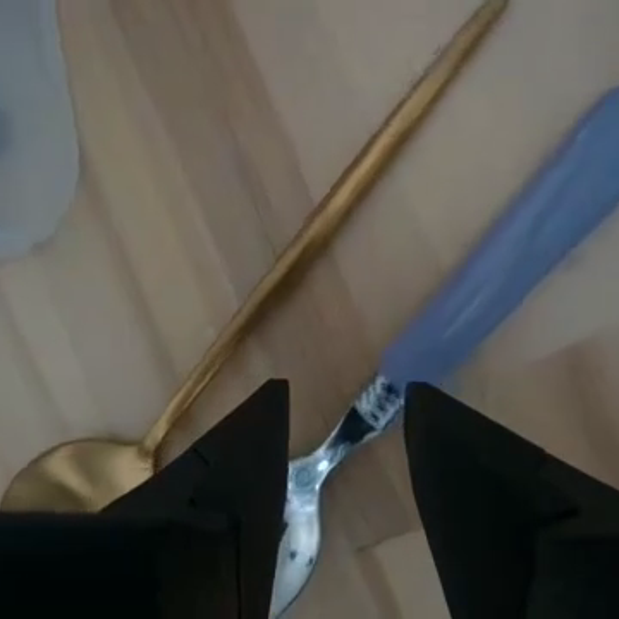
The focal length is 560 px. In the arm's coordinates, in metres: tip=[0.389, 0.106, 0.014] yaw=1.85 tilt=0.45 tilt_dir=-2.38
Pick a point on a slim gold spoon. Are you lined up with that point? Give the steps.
Slim gold spoon: pixel (327, 217)
Going straight down, the gripper lands at: (367, 402)
Gap right in the picture ≈ -0.009 m
Gap up in the picture ≈ 0.043 m
Picture right, in the arm's axes = (cos(yaw), sin(yaw)) = (cos(1.85), sin(1.85)) = (-0.276, 0.961)
Picture up, in the arm's axes = (-sin(yaw), cos(yaw)) = (-0.961, -0.276)
Move = gap right · picture right + gap up · picture up = -0.009 · (-0.276, 0.961) + 0.043 · (-0.961, -0.276) = (-0.039, -0.021) m
Goal = tip + move = (0.389, 0.106) + (-0.039, -0.021) = (0.350, 0.085) m
Length of the move = √((-0.039)² + (-0.021)²) = 0.044 m
Lined up (within 0.02 m)? 0.044 ≥ 0.02, so no
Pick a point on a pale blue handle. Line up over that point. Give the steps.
Pale blue handle: pixel (535, 224)
Going straight down, the gripper lands at: (367, 402)
Gap right in the picture ≈ 0.037 m
Gap up in the picture ≈ 0.039 m
Picture right, in the arm's axes = (cos(yaw), sin(yaw)) = (cos(1.85), sin(1.85)) = (-0.276, 0.961)
Picture up, in the arm's axes = (-sin(yaw), cos(yaw)) = (-0.961, -0.276)
Move = gap right · picture right + gap up · picture up = 0.037 · (-0.276, 0.961) + 0.039 · (-0.961, -0.276) = (-0.048, 0.025) m
Goal = tip + move = (0.389, 0.106) + (-0.048, 0.025) = (0.341, 0.131) m
Length of the move = √((-0.048)² + 0.025²) = 0.054 m
Lined up before moving (within 0.02 m)? 0.054 ≥ 0.02, so no
